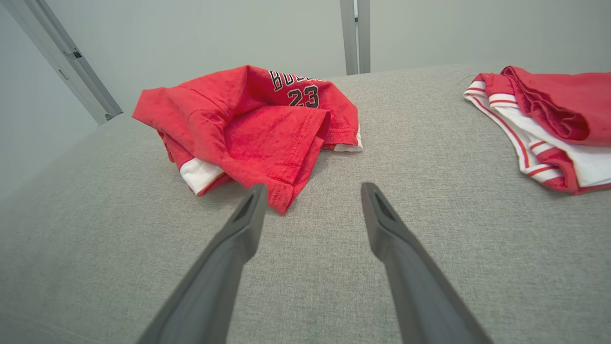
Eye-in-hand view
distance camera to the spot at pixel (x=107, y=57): 84.2 centimeters
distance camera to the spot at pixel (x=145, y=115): 23.7 centimeters
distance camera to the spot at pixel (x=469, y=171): 21.5 centimeters
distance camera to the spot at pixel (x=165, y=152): 34.7 centimeters
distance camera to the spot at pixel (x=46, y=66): 71.9 centimeters
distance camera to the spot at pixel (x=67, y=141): 77.2 centimeters
